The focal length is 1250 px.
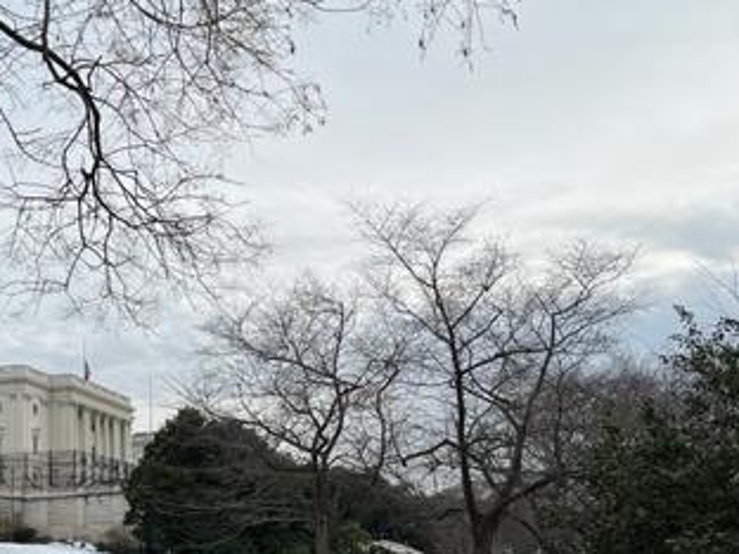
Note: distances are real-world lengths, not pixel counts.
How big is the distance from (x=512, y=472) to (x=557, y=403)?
254 centimetres

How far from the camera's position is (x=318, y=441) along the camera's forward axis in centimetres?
2866

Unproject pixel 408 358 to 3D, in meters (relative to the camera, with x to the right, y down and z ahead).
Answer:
(0.80, 1.72, 26.33)

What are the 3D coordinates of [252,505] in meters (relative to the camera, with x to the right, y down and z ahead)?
(-2.91, 5.70, 30.77)

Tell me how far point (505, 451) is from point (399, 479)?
12.8ft

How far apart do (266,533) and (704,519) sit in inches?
2021

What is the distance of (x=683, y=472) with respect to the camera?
276 inches

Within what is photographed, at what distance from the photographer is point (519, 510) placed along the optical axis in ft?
123

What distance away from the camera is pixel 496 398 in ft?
80.0

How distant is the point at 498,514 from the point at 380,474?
585 cm

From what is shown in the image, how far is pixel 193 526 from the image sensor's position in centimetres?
5751

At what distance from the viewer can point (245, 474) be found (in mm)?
30939

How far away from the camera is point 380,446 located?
29207 mm

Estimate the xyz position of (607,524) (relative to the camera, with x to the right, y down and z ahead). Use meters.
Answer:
(1.38, 1.44, 7.37)

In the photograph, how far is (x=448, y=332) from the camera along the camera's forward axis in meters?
24.6

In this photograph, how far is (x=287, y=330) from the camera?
28150 mm
